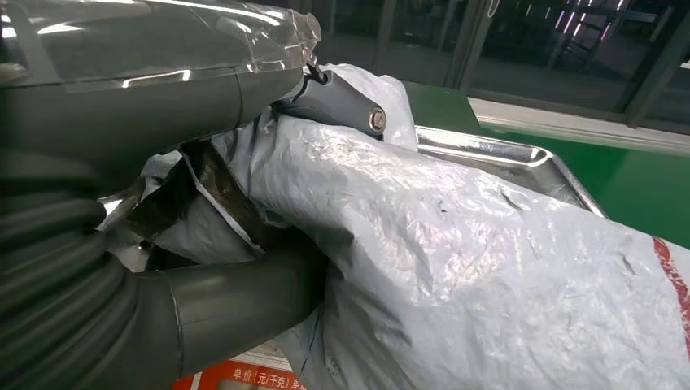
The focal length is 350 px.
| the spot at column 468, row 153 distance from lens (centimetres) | 33.9 |
